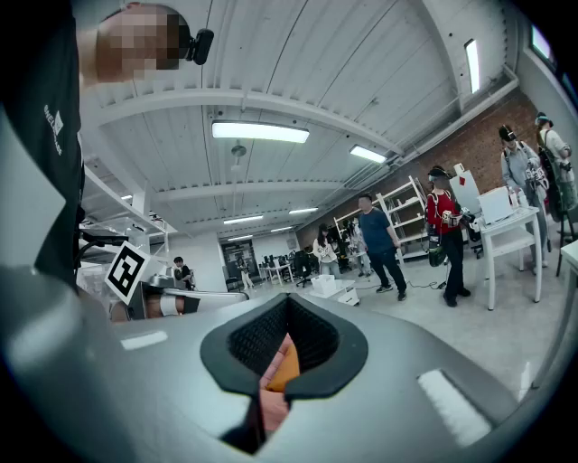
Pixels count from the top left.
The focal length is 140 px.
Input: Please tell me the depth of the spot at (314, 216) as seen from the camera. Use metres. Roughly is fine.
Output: The spot at (314, 216) is at a depth of 5.85 m.
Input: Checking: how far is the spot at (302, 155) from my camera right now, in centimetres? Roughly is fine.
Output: From where the picture was taken, the spot at (302, 155) is about 257 cm away.
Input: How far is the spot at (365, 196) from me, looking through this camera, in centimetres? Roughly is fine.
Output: Measured from the camera, the spot at (365, 196) is 205 cm away.
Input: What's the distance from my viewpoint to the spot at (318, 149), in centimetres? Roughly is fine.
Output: Looking through the camera, the spot at (318, 149) is about 250 cm away.
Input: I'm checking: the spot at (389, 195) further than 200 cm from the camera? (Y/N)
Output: Y
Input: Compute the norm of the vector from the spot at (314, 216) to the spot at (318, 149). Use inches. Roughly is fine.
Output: The actual distance between the spot at (314, 216) and the spot at (318, 149) is close to 140 in.
